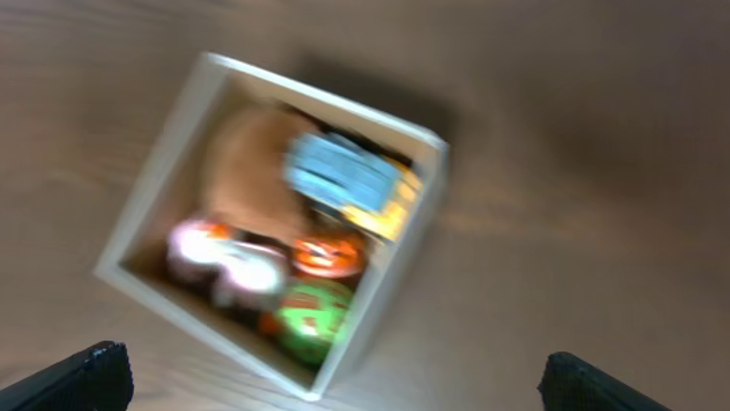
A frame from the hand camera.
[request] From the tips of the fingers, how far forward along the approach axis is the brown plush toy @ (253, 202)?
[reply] About 0.241m, forward only.
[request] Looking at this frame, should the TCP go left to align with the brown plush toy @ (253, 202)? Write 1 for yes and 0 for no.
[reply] 1
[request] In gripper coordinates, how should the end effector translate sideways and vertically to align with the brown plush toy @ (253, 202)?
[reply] It's 0.063m left and 0.056m down.
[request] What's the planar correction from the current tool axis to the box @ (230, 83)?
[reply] Go 0.083m left and 0.027m up.
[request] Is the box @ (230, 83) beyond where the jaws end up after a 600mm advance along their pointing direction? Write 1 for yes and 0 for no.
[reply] 0
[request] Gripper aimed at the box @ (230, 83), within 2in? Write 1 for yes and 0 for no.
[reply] 0
